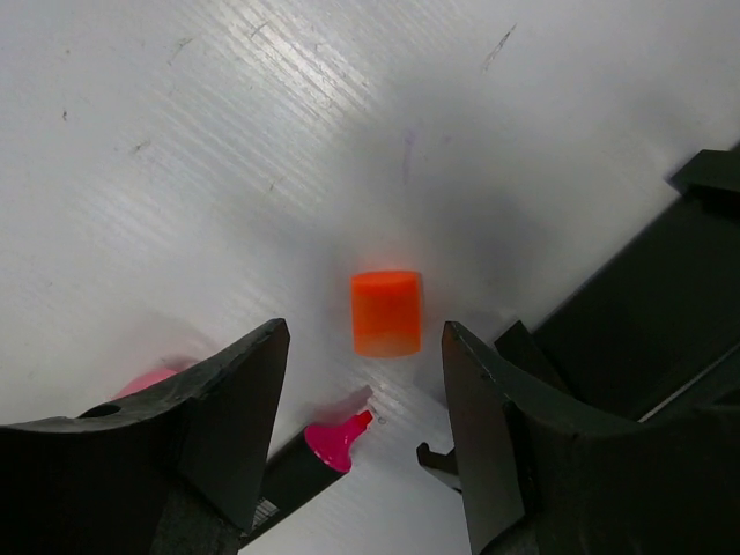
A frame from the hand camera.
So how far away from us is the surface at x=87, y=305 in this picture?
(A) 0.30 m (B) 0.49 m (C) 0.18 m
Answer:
(C) 0.18 m
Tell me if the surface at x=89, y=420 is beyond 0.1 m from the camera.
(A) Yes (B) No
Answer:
(B) No
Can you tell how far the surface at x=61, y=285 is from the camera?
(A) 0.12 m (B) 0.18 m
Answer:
(B) 0.18 m
